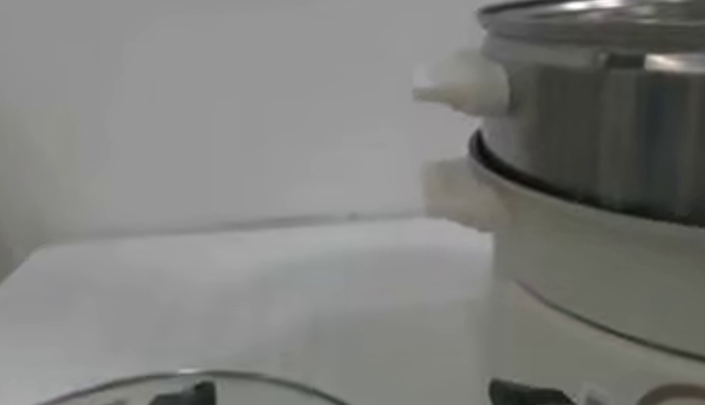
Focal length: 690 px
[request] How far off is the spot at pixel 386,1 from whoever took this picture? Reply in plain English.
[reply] Looking through the camera, the spot at pixel 386,1 is about 67.6 cm away.
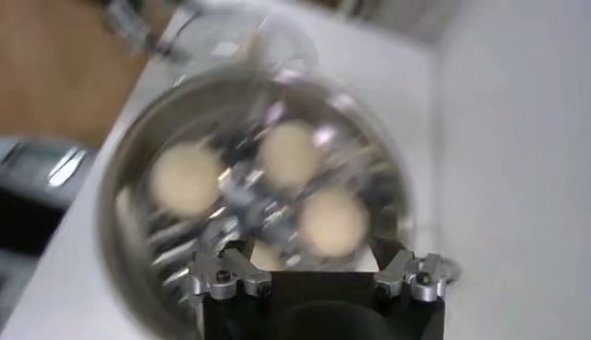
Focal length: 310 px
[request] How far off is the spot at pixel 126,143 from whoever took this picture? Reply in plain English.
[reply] Looking through the camera, the spot at pixel 126,143 is about 28.2 cm away.
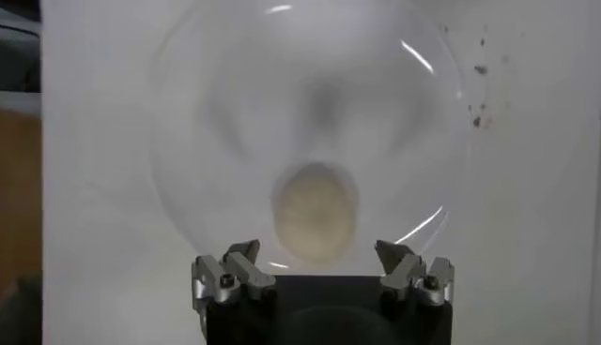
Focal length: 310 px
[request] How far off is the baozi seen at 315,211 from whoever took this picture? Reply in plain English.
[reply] Looking through the camera, the baozi seen at 315,211 is about 32.5 cm away.
